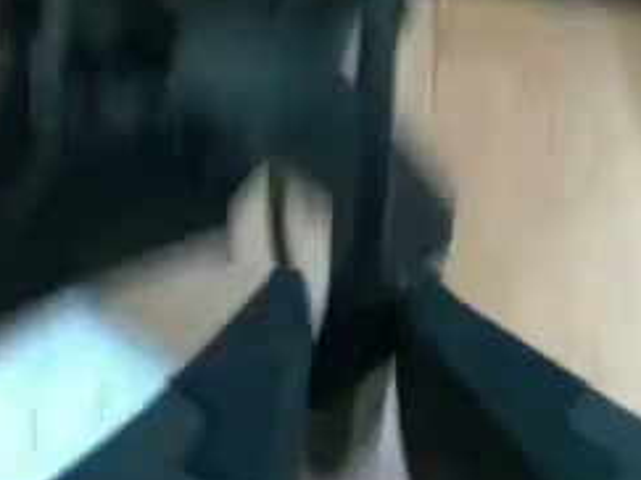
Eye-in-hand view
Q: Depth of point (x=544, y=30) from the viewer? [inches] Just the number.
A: 11.6
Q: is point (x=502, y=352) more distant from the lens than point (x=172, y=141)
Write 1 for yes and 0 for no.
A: 0
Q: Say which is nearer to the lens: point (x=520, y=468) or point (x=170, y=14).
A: point (x=520, y=468)
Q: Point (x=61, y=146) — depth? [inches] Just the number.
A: 6.5
